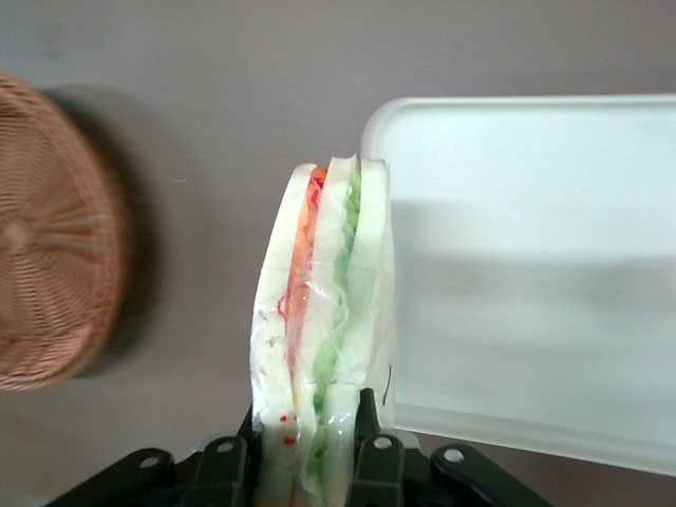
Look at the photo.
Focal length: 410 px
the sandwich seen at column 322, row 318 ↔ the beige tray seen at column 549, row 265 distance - 23 cm.
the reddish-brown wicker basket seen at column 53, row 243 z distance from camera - 39 cm.
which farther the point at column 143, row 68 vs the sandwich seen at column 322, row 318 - The point at column 143, row 68.
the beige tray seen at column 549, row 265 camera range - 30 cm.
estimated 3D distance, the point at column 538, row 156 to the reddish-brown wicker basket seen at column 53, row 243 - 43 cm.
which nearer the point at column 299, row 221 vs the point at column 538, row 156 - The point at column 299, row 221.
